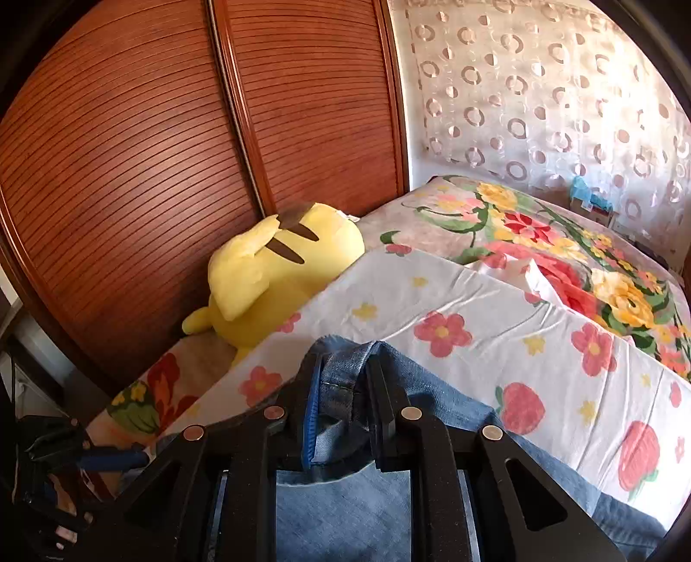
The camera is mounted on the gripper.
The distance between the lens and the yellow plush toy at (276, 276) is 51.1 cm.
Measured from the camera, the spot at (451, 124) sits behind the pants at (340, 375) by 141.2 cm.
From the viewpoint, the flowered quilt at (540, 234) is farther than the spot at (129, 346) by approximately 21.7 cm.
